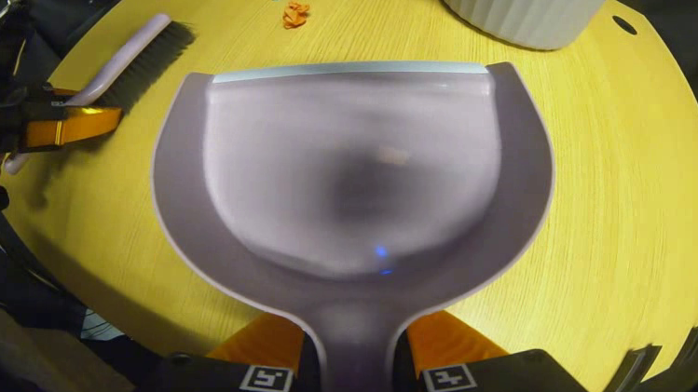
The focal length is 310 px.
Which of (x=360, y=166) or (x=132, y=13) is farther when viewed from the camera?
(x=132, y=13)

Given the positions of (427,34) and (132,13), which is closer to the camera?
(427,34)

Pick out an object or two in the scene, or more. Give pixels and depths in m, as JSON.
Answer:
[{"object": "dustpan", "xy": [349, 166], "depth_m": 0.171}]

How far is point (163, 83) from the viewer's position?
26.1 centimetres

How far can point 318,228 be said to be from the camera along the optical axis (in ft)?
0.540

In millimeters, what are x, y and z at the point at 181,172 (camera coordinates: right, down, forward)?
(-95, -13, 151)

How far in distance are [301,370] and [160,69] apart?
352 millimetres

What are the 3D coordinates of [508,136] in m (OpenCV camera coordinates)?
(0.093, -0.037, 0.153)

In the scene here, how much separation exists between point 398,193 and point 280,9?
11.69 inches

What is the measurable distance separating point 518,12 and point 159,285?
1.321ft

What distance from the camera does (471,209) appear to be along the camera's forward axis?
0.156 metres

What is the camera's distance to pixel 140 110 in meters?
0.251

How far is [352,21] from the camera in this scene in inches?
10.41

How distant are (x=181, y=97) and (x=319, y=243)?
0.131 meters

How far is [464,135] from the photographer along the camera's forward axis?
16.3cm

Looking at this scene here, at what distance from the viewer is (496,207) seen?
14.8cm

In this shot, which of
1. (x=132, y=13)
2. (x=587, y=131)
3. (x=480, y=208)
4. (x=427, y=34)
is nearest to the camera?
(x=480, y=208)

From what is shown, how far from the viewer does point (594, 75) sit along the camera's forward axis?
21.8 centimetres
